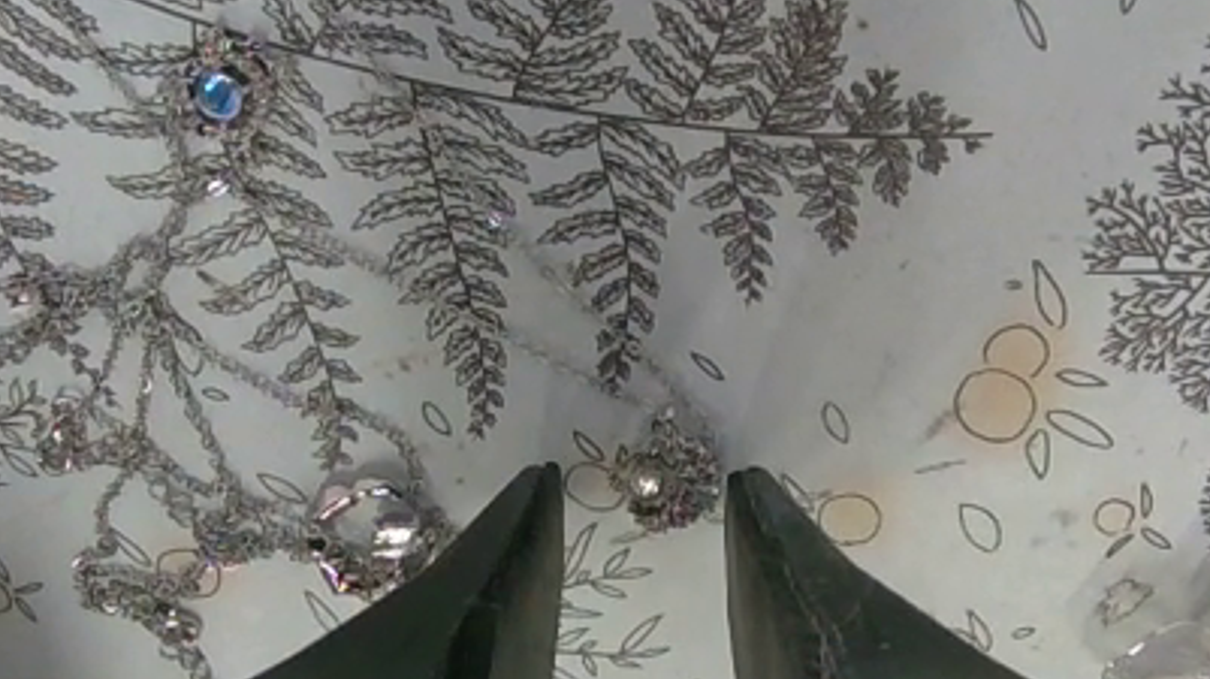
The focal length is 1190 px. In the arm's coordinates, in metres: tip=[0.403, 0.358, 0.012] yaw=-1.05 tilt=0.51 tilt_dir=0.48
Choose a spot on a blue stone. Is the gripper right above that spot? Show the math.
Blue stone: pixel (212, 86)
Where the gripper would land: (644, 474)
Offset right in the image ≈ -0.047 m
Offset up in the image ≈ 0.050 m
Image right, in the arm's axes = (cos(yaw), sin(yaw)) = (cos(-1.05), sin(-1.05)) = (0.498, -0.867)
Image up, in the arm's axes = (-sin(yaw), cos(yaw)) = (0.867, 0.498)
Move = offset right * image right + offset up * image up = -0.047 * (0.498, -0.867) + 0.050 * (0.867, 0.498) = (0.020, 0.066) m
Target = tip + move = (0.403, 0.358) + (0.020, 0.066) = (0.423, 0.424) m
Length of the move = sqrt(0.020^2 + 0.066^2) = 0.069 m
Lined up (within 0.02 m)? 0.069 >= 0.02, so no
